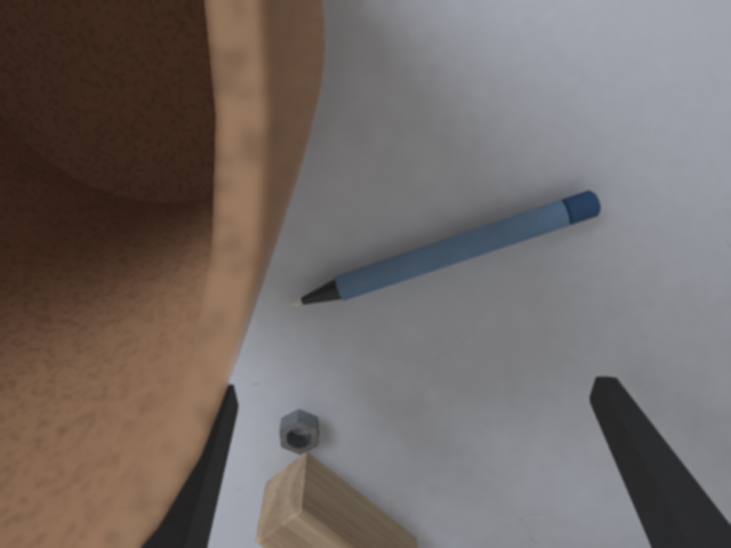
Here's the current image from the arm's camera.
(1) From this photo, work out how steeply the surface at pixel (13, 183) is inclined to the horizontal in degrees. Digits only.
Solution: 88
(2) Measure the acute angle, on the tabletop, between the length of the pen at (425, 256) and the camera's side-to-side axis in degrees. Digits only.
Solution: 20
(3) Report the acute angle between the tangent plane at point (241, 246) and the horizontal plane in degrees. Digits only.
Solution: 0
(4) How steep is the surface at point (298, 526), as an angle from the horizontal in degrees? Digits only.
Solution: 0
